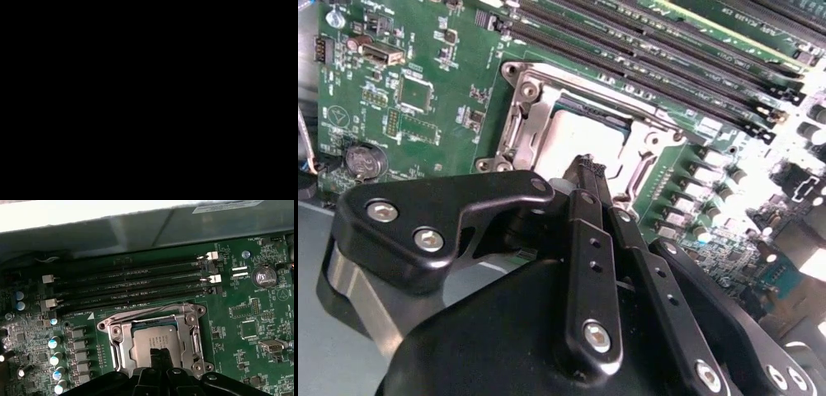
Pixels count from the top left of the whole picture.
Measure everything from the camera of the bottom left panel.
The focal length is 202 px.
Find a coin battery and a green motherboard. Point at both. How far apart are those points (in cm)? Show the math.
Coin battery: pixel (262, 275), depth ≈ 19.1 cm
Green motherboard: pixel (247, 304), depth ≈ 19.6 cm
Difference across the image ≈ 3.1 cm
Depth difference = 19.6 - 19.1 = 0.5 cm
Total distance = √(difference across the image² + depth difference²) = √(3.1² + 0.5²) = 3.1 cm
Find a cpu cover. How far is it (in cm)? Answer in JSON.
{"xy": [122, 343], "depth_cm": 18.2}
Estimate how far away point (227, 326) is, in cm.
19.5
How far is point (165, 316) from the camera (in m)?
0.186
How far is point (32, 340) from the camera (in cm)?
18.4
